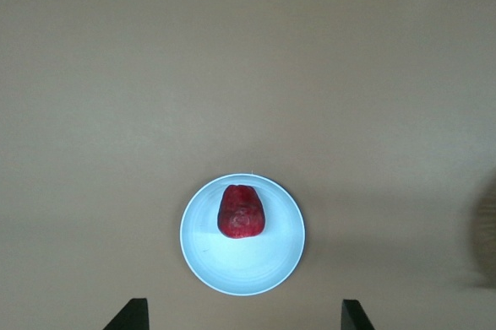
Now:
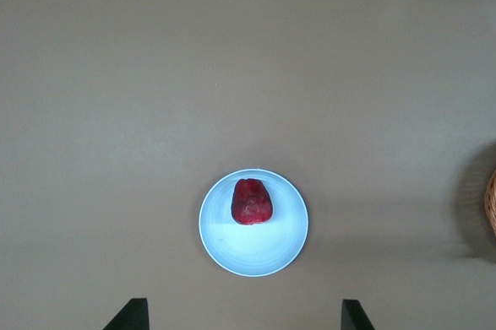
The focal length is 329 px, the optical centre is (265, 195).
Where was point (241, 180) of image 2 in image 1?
[231, 185]
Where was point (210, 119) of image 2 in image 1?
[201, 113]
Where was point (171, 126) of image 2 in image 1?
[156, 118]
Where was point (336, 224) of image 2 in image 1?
[336, 242]
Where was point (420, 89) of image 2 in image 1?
[442, 95]
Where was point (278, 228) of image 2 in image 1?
[270, 242]
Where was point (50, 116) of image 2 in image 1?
[15, 97]
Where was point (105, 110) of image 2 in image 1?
[80, 95]
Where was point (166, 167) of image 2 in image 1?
[147, 165]
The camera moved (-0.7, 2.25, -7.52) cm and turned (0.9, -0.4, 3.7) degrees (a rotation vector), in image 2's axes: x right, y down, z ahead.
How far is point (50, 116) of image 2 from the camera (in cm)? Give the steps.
Match in image 1: (15, 97)
Lens distortion: small
Without the rotation = (15, 97) rotated by (-0.9, 0.4, -3.7) degrees = (14, 119)
Shift in x = 14 - 50 = -36 px
Pixels from centre = 14 - 265 = -251 px
Depth = (focal length * move right - pixels from centre * move ahead) / shift = (329 * (-0.7) - (-251) * (-7.52)) / (-36) = (-230.3 - 1887.52) / (-36) = -2117.82 / (-36) = 58.8 cm
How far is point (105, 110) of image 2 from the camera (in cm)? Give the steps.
Match in image 1: (80, 95)
Lens distortion: small
Without the rotation = (80, 95) rotated by (-0.9, 0.4, -3.7) degrees = (78, 113)
Shift in x = 78 - 105 = -27 px
Pixels from centre = 78 - 265 = -187 px
Depth = (focal length * move right - pixels from centre * move ahead) / shift = (329 * (-0.7) - (-187) * (-7.52)) / (-27) = (-230.3 - 1406.24) / (-27) = -1636.54 / (-27) = 60.6 cm
